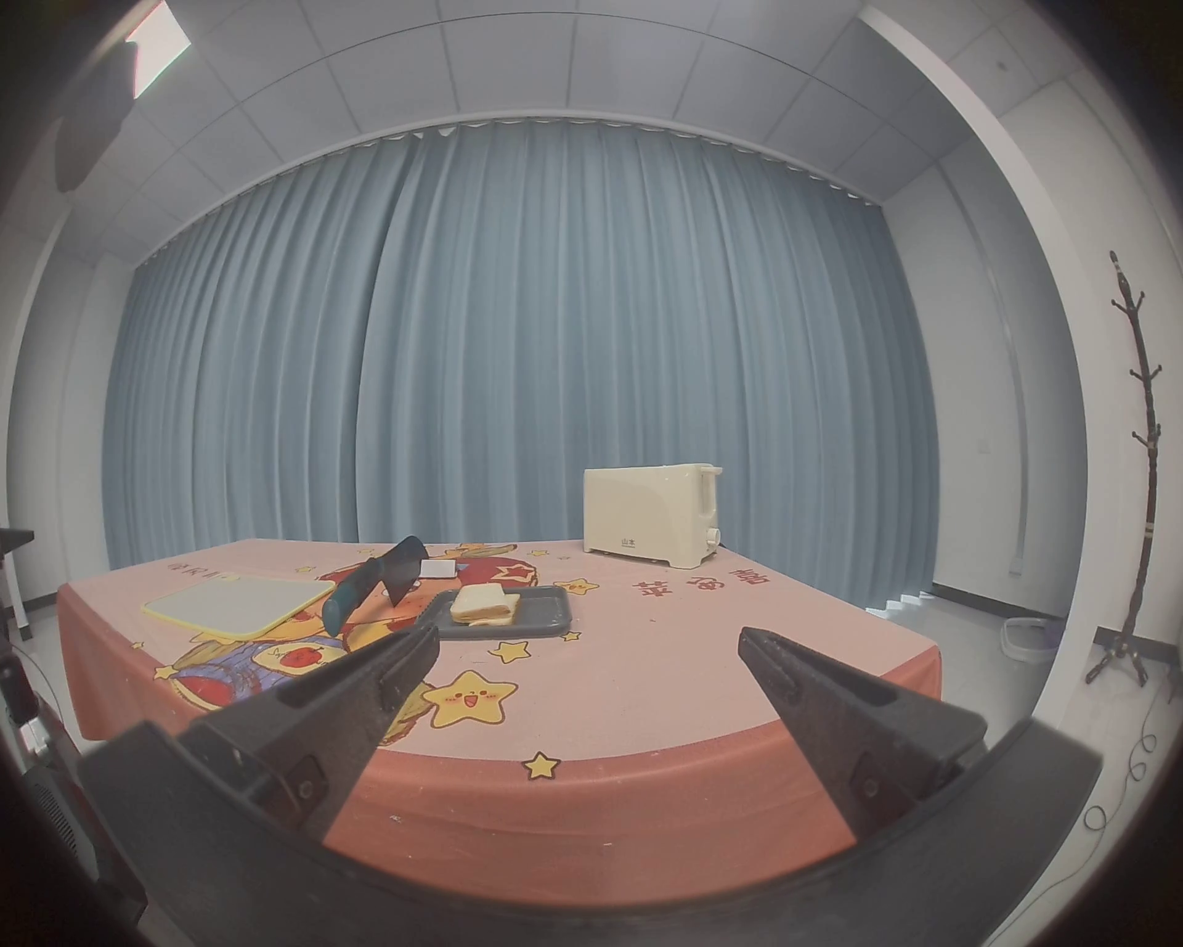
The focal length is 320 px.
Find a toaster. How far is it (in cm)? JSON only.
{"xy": [652, 514], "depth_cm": 49.7}
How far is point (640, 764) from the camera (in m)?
0.136
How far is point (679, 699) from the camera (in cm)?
18.9
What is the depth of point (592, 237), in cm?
116.9
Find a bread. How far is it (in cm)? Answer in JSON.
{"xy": [482, 601], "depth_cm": 29.5}
